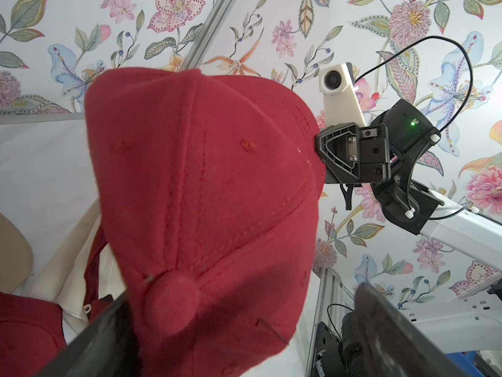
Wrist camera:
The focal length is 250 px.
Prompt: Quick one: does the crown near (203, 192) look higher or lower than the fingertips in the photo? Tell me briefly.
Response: In the photo, the crown near (203, 192) appears higher than the fingertips.

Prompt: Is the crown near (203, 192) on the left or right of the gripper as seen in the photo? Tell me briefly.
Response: Compared with the jaws, the crown near (203, 192) is off to the left.

